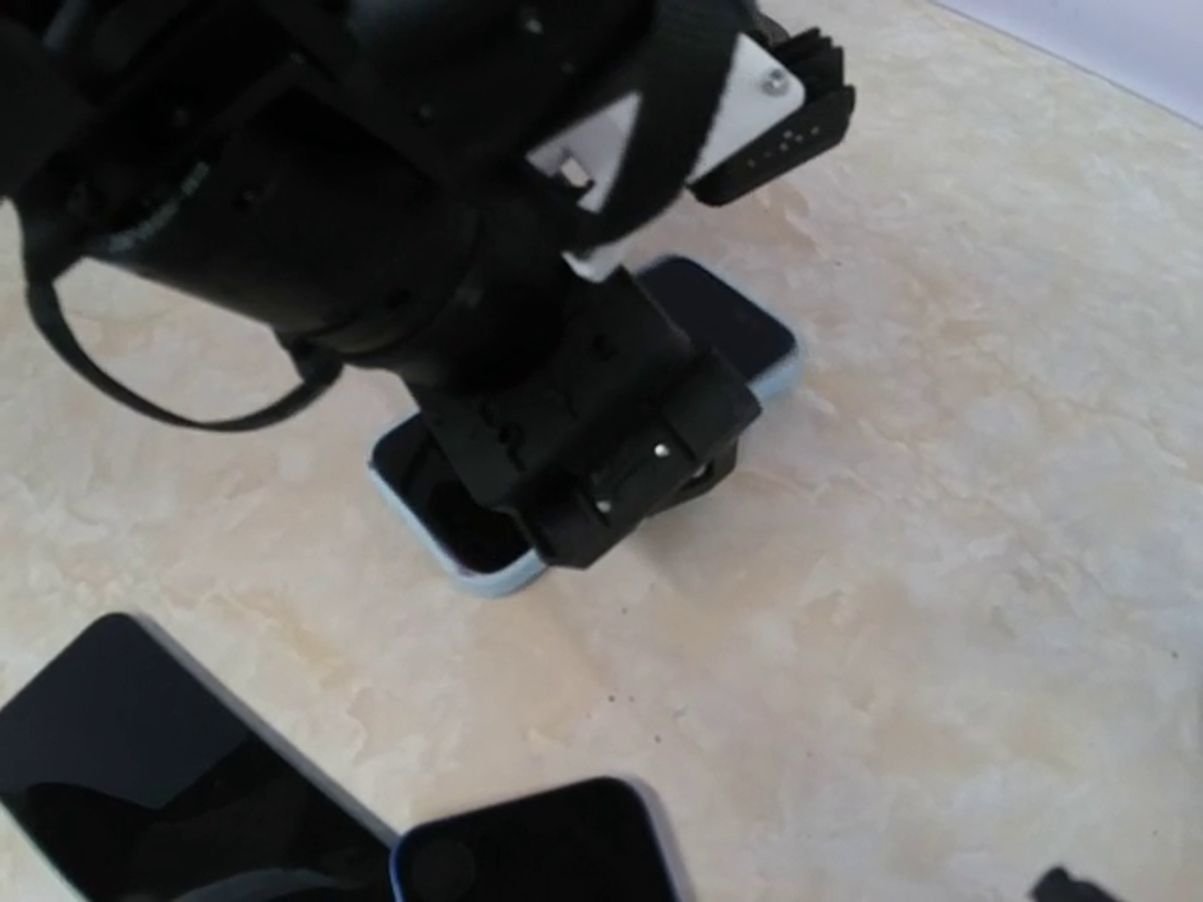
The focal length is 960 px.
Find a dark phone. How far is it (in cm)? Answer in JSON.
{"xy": [578, 840], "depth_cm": 24.6}
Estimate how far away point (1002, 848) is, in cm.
24.4
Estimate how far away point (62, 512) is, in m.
0.324
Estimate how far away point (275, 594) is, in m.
0.301
